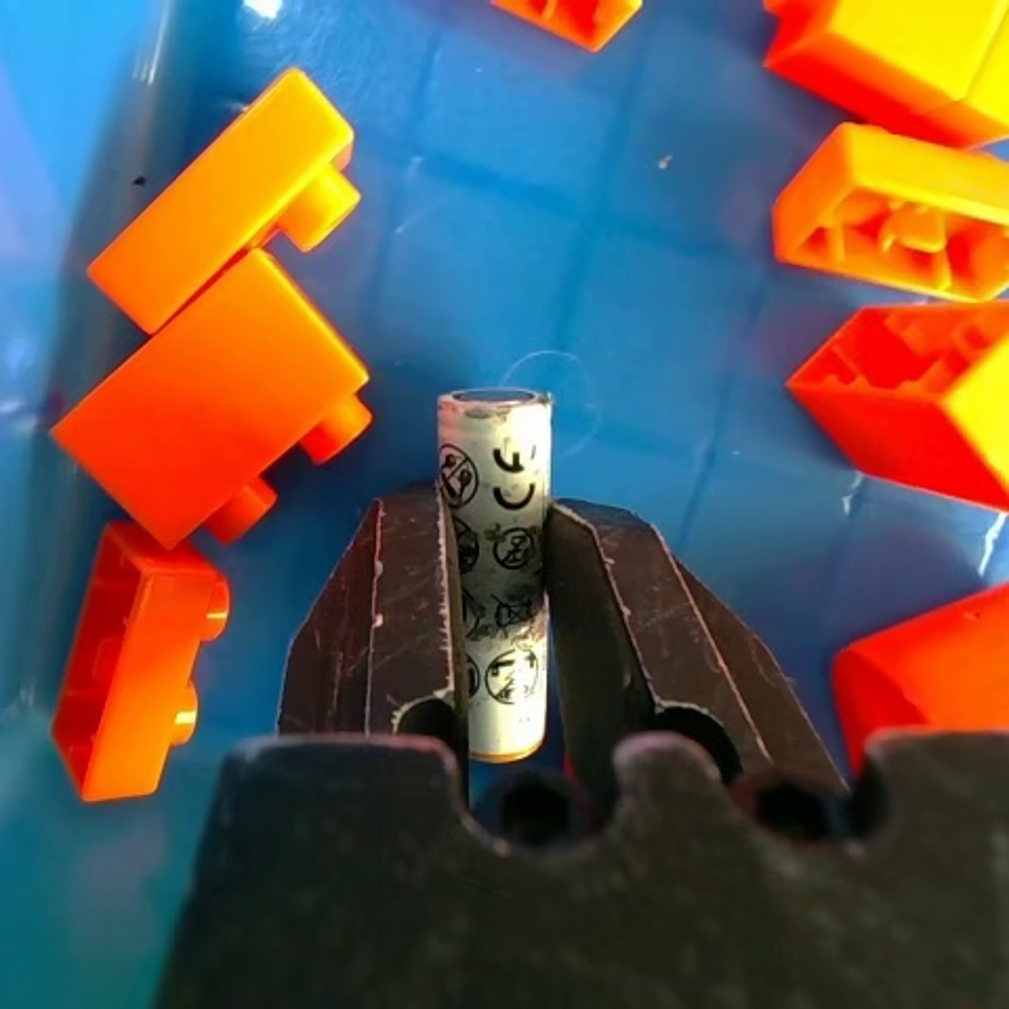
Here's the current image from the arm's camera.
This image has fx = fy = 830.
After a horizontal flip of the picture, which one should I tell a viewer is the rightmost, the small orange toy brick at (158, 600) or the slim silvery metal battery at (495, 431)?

the small orange toy brick

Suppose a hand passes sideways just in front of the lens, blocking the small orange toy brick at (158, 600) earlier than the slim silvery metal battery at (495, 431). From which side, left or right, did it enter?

left

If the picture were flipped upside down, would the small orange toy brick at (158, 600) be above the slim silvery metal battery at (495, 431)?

yes

